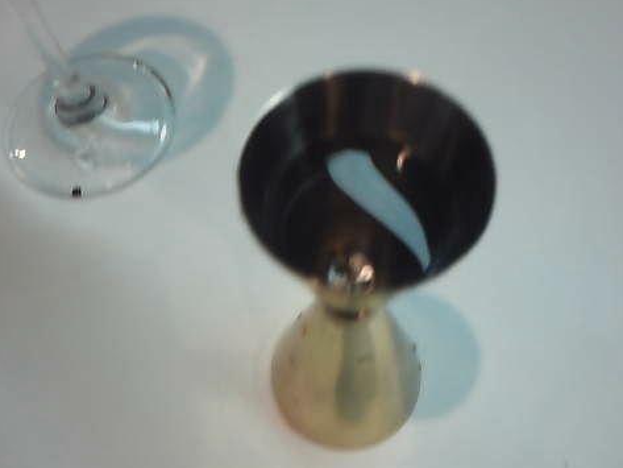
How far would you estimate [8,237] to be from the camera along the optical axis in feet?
0.780

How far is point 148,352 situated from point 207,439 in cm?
3.9

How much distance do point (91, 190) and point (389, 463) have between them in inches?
6.18

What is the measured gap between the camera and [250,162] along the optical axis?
103mm

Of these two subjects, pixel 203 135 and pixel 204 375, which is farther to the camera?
pixel 203 135

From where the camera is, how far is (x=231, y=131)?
0.846 ft

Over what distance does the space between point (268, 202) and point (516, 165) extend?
163 millimetres

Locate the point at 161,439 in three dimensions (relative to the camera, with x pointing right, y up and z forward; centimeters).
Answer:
(-5.1, -6.9, 19.9)

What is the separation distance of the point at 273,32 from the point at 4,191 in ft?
0.451

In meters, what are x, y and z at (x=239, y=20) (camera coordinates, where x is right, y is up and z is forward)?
(-0.034, 0.100, 0.287)

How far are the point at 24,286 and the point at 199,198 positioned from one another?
2.95 inches

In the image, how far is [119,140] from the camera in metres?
0.252

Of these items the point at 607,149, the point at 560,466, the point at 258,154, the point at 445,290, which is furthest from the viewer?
the point at 607,149

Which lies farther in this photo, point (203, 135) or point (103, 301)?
point (203, 135)

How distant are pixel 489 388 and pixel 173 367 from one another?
0.360 feet

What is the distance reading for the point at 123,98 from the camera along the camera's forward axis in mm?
262

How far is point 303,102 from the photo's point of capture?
106mm

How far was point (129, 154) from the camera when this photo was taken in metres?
0.250

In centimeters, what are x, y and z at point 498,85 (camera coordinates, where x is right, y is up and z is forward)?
(8.0, 6.4, 26.3)

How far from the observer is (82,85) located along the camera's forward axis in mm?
245

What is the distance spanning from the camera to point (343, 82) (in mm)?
107

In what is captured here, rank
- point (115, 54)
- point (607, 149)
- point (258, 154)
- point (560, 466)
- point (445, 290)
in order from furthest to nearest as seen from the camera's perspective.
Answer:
point (115, 54)
point (607, 149)
point (445, 290)
point (560, 466)
point (258, 154)

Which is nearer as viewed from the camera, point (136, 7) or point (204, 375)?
point (204, 375)
